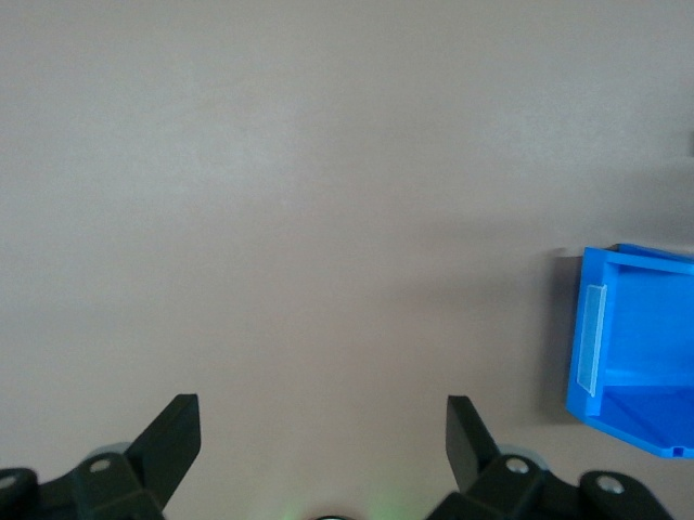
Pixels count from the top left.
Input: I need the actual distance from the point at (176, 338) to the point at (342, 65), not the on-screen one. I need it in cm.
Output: Just about 43.7 centimetres.
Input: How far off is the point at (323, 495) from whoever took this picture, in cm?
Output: Depth: 64.1 centimetres.
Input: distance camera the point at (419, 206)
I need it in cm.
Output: Somewhere near 56.0 centimetres.
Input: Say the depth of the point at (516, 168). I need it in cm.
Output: Maybe 54.7 centimetres.
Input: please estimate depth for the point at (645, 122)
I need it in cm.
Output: Roughly 53.3 centimetres from the viewpoint.
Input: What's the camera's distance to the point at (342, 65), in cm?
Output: Depth: 53.1 centimetres.
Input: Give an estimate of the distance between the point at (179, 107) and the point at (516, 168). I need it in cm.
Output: It's about 44.7 centimetres.
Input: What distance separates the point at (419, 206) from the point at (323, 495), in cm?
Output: Roughly 46.0 centimetres.
